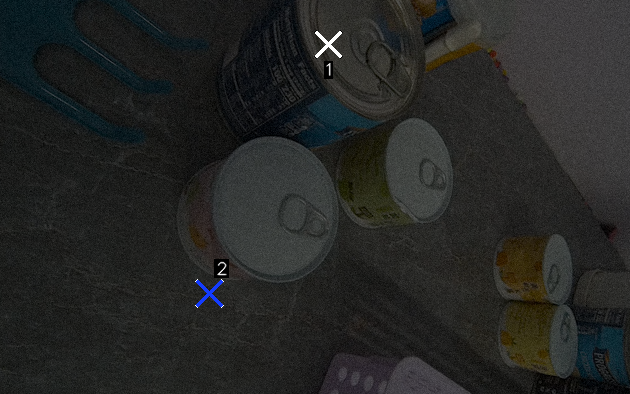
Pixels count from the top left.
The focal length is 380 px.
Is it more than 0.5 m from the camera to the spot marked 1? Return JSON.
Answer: {"answer": false}
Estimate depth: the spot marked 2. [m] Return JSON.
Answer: {"answer_m": 0.252}
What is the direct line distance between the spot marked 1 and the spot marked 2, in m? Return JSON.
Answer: {"answer_m": 0.159}
